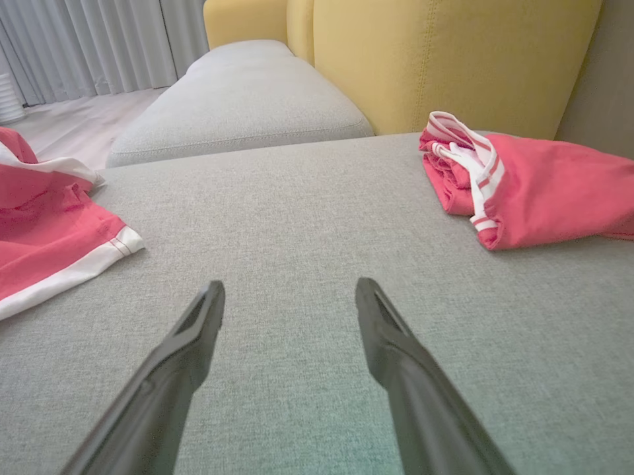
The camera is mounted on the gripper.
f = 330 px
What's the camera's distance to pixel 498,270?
22.2 cm.
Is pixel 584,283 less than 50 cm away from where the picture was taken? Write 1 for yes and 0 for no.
1
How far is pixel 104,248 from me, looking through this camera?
21.5 cm.
